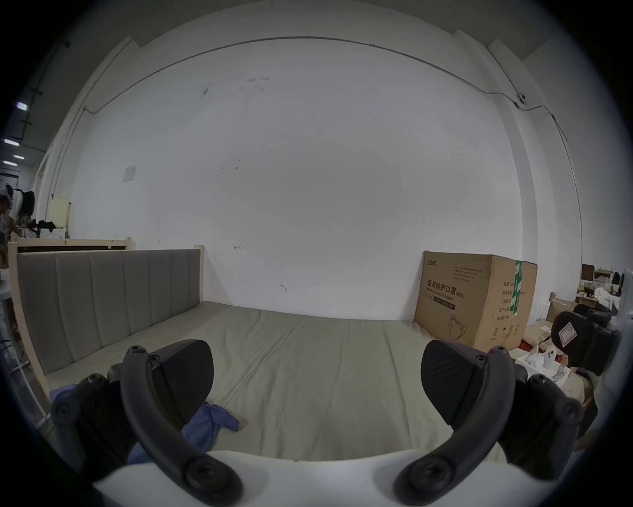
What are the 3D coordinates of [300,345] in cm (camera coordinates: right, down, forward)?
(-7.2, 40.2, 76.2)

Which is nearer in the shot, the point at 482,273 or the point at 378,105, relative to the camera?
the point at 482,273

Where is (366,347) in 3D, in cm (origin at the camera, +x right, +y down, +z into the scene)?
(23.0, 43.2, 78.9)

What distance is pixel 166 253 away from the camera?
29.72 inches

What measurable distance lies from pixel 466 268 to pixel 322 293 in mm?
855

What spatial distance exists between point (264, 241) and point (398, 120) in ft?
4.49

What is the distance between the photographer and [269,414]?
13.93 inches

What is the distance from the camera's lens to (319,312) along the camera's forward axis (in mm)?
1183

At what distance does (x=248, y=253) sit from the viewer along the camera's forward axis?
116.6 centimetres

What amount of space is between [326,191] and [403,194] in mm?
531

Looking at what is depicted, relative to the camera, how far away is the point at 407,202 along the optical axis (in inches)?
45.87

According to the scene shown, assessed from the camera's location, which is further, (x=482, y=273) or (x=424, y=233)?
(x=424, y=233)

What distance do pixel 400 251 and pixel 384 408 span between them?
97.9cm

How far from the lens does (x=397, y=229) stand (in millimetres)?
1172

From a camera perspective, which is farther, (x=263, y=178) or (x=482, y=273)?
(x=263, y=178)

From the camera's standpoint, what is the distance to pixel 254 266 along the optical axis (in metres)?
1.17

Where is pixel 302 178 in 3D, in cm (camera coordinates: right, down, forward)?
(-9.4, -49.7, 115.4)

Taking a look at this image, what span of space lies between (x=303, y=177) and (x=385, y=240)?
675mm

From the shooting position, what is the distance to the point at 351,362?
65.1cm

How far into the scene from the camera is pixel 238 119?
1.13 metres

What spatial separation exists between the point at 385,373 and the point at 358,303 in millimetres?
624
